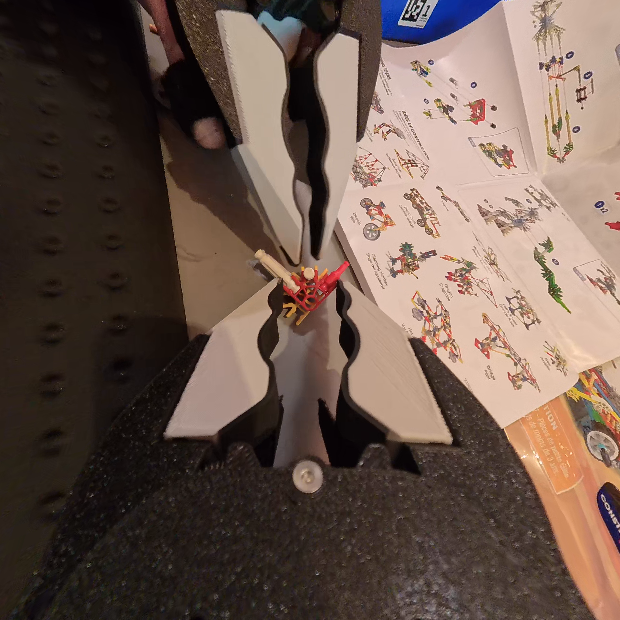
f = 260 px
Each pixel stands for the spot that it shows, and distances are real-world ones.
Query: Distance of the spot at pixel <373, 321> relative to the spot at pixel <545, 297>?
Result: 0.205 meters
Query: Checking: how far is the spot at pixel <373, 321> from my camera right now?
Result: 0.102 meters
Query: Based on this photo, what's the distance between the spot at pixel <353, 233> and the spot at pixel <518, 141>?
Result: 0.279 meters
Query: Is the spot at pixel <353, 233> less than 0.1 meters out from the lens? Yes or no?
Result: No
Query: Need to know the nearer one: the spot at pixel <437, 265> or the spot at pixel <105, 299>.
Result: The spot at pixel <105, 299>
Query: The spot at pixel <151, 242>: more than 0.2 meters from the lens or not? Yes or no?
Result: No
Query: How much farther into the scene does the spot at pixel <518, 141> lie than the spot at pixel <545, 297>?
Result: 0.087 meters
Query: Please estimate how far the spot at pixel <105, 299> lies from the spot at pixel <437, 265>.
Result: 0.206 meters
